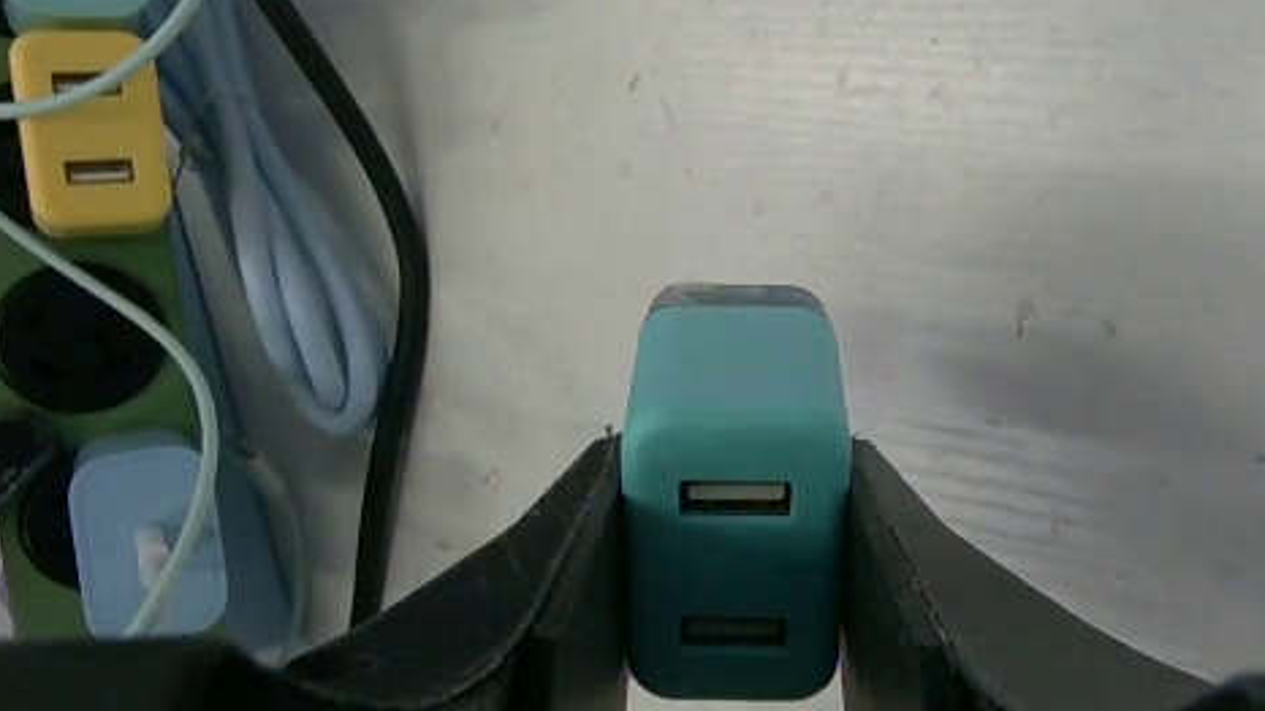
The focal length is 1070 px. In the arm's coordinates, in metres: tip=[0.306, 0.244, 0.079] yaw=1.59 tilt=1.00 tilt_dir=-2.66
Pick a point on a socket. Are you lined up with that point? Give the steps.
Socket: at (63, 348)
Where the gripper would land if it went straight down: (935, 423)
Gap right in the picture ≈ -0.186 m
Gap up in the picture ≈ 0.013 m
Picture right, in the arm's axes = (cos(yaw), sin(yaw)) = (cos(1.59), sin(1.59)) = (-0.019, 1.000)
Picture up, in the arm's axes = (-sin(yaw), cos(yaw)) = (-1.000, -0.019)
Move = gap right * picture right + gap up * picture up = -0.186 * (-0.019, 1.000) + 0.013 * (-1.000, -0.019) = (-0.009, -0.186) m
Target = tip + move = (0.306, 0.244) + (-0.009, -0.186) = (0.297, 0.058) m
Distance to move = sqrt((-0.009)^2 + (-0.186)^2) = 0.186 m
Lined up (within 0.02 m)? 0.186 >= 0.02, so no
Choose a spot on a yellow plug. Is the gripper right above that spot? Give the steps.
Yellow plug: at (93, 156)
Where the gripper would land if it went straight down: (935, 423)
Gap right in the picture ≈ -0.156 m
Gap up in the picture ≈ 0.054 m
Picture right, in the arm's axes = (cos(yaw), sin(yaw)) = (cos(1.59), sin(1.59)) = (-0.019, 1.000)
Picture up, in the arm's axes = (-sin(yaw), cos(yaw)) = (-1.000, -0.019)
Move = gap right * picture right + gap up * picture up = -0.156 * (-0.019, 1.000) + 0.054 * (-1.000, -0.019) = (-0.051, -0.157) m
Target = tip + move = (0.306, 0.244) + (-0.051, -0.157) = (0.255, 0.087) m
Distance to move = sqrt((-0.051)^2 + (-0.157)^2) = 0.165 m
Lined up (within 0.02 m)? 0.165 >= 0.02, so no
